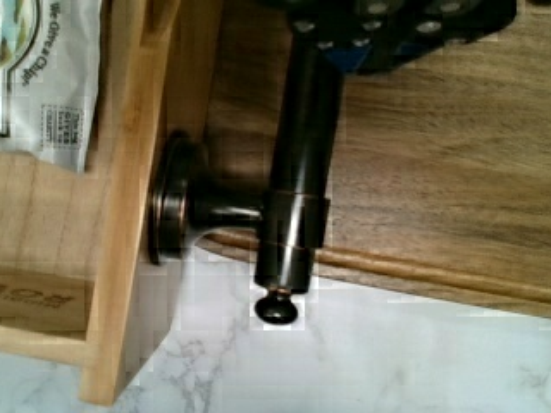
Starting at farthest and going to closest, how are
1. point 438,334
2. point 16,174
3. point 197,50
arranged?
1. point 438,334
2. point 16,174
3. point 197,50

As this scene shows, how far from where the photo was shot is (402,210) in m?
0.260

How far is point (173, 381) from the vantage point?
282 mm

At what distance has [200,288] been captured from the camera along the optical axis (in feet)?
0.914

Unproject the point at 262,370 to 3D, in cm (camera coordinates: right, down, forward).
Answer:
(-0.7, 8.6, 28.0)

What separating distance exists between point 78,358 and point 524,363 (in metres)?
0.218

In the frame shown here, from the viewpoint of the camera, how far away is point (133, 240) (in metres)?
0.181

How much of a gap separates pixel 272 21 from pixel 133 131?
11.1 centimetres

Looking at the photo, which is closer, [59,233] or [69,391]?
[59,233]

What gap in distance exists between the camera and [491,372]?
0.277 meters

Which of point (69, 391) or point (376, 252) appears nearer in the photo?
point (376, 252)

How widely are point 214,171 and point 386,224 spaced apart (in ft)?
0.289

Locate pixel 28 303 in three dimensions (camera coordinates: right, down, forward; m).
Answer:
(-0.095, 0.037, 0.200)

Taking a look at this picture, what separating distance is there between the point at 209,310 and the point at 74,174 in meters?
0.097

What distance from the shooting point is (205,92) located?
25.2 cm

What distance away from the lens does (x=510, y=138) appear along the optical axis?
0.257 meters

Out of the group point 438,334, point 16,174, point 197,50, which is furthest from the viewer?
point 438,334

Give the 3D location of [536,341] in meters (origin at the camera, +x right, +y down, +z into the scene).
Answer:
(0.131, 0.068, 0.275)

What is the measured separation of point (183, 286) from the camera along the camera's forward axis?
0.279 metres

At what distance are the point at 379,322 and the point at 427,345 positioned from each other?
0.087 ft

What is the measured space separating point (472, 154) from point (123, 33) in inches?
6.78

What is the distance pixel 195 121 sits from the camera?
0.238 meters
